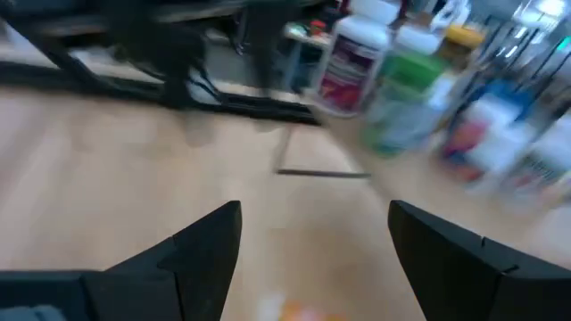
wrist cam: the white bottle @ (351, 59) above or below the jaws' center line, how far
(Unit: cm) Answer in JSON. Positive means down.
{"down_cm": -5.0}
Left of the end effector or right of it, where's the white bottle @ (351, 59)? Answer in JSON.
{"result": "right"}
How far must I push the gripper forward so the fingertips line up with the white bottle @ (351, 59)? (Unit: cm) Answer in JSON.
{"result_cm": 23.3}
